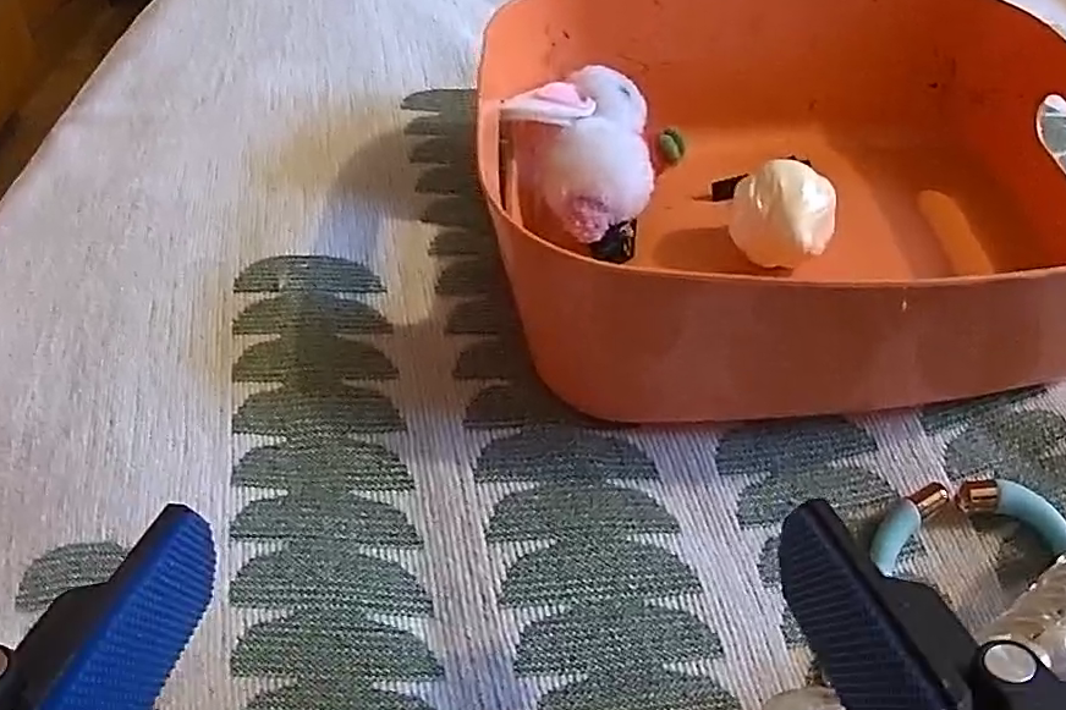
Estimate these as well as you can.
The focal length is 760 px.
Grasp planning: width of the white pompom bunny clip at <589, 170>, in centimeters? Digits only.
4.0
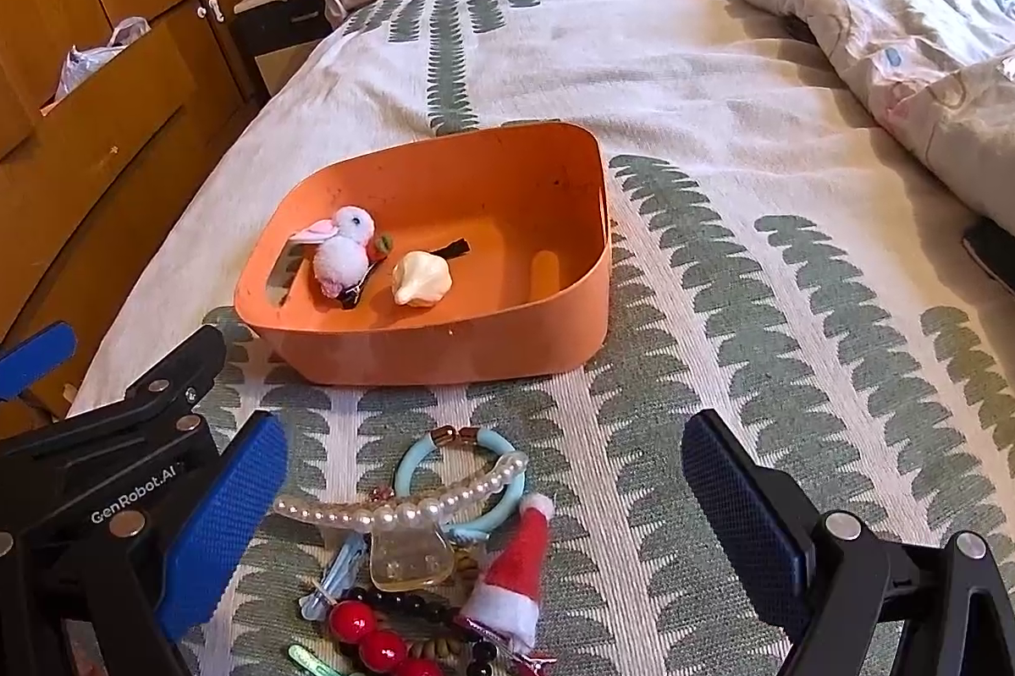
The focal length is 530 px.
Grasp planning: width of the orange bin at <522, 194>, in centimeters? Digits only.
21.8
